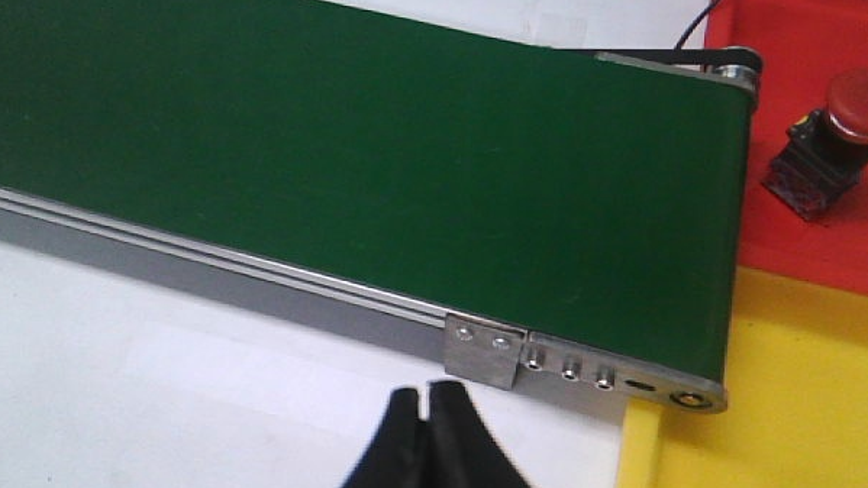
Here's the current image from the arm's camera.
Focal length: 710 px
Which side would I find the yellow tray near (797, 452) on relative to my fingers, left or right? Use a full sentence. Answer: With respect to the fingers, the yellow tray near (797, 452) is located on the right.
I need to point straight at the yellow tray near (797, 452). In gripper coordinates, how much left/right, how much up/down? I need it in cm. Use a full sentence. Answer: The sideways and vertical offset from the gripper's axis to the yellow tray near (797, 452) is 16.8 cm to the right and 13.0 cm down.
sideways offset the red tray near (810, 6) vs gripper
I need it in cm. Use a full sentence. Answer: The arm's lateral step to align the jaws with the red tray near (810, 6) is 24.3 cm to the right.
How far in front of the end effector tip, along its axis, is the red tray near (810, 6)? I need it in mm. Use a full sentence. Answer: For the fingertips to be even with the red tray near (810, 6), the arm must advance 372 mm.
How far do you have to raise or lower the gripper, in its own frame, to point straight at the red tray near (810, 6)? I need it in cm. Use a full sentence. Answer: The up/down move of the end effector in its own frame that lines it up with the red tray near (810, 6) is 5.5 cm up.
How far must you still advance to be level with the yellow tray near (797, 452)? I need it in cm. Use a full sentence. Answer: Depth-wise, along the approach, the yellow tray near (797, 452) lies in front of the fingers by 17.0 cm.
